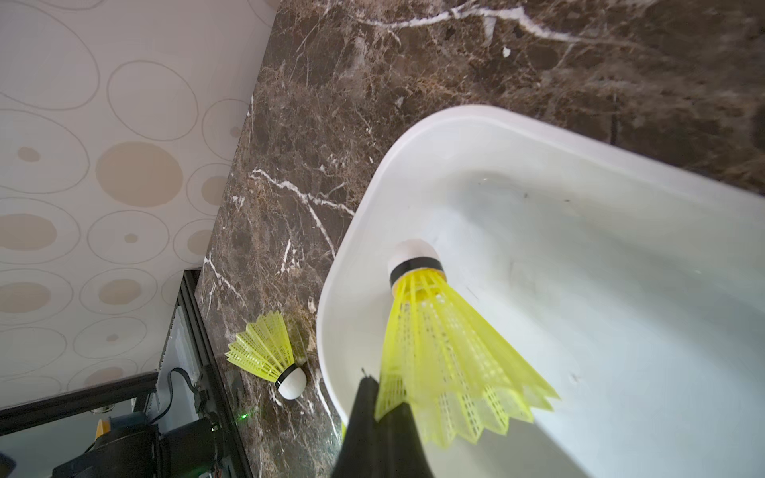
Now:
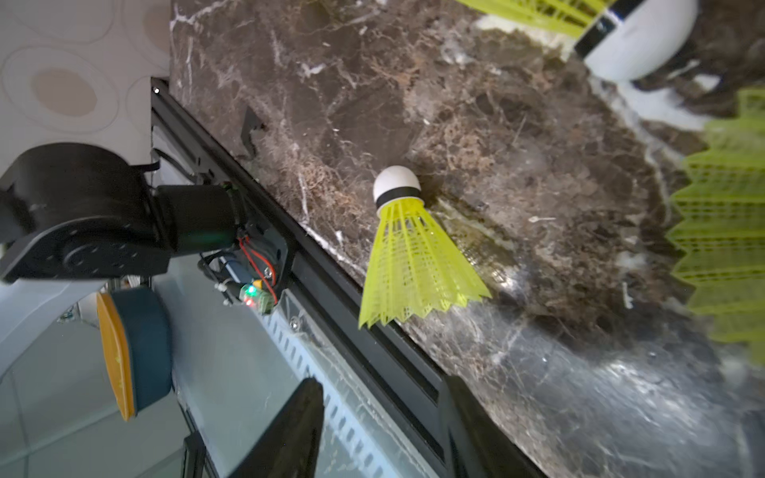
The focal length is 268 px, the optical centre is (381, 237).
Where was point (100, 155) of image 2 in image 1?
[131, 432]
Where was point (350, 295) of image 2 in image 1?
out of view
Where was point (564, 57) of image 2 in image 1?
out of view
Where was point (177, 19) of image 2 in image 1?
[209, 261]
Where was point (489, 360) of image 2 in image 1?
out of view
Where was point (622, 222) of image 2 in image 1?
out of view
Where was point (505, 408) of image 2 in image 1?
out of view
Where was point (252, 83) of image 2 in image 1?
hidden
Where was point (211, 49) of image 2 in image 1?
[225, 308]
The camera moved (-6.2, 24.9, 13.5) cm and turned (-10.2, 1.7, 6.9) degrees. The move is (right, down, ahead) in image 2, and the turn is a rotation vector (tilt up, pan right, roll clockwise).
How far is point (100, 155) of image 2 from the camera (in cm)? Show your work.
In image 1: (131, 432)
Lens distortion: small, but non-square pixels can throw off triangulation
Depth ≈ 20.7 cm
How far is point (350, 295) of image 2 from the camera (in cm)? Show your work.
In image 1: out of view, so can't triangulate
Depth ≈ 20.5 cm
